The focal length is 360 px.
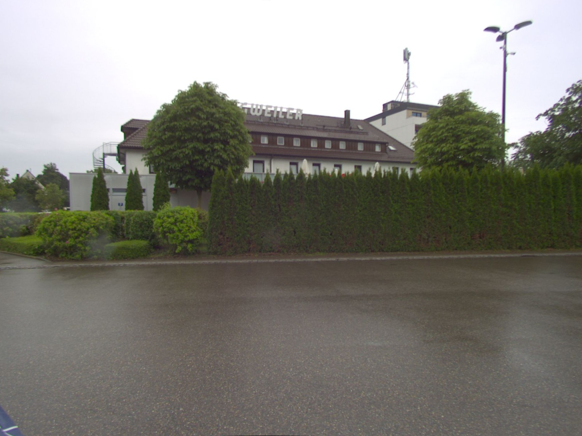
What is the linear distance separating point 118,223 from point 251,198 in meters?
6.77

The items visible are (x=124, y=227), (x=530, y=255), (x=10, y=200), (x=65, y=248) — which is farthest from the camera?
(x=10, y=200)

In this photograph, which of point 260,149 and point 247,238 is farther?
point 260,149

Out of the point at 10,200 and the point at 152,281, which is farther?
the point at 10,200

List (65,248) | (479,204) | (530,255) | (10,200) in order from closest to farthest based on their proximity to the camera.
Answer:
(65,248) < (530,255) < (479,204) < (10,200)

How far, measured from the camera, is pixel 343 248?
13083 mm

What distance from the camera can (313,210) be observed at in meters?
12.9

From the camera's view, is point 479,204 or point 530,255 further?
point 479,204

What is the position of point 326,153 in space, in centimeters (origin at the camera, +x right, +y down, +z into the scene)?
(366, -655, 3836)

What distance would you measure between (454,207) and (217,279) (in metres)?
8.89

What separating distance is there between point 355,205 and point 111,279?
875 cm

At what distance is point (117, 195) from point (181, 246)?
15881 mm

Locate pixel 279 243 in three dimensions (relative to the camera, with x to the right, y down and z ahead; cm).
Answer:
(-40, 87, 1285)

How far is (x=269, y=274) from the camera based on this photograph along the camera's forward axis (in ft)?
41.9

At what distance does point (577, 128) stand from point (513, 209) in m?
13.8

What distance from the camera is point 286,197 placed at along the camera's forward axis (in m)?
12.8

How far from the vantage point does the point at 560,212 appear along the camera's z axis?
13960 millimetres

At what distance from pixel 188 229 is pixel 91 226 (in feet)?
10.8

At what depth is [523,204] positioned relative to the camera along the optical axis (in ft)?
44.9

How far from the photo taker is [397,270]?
13.3 metres

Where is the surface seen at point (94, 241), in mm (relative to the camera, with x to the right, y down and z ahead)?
(-6677, 768, 11913)

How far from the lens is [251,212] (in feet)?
41.6

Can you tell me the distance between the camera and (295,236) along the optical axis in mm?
13036
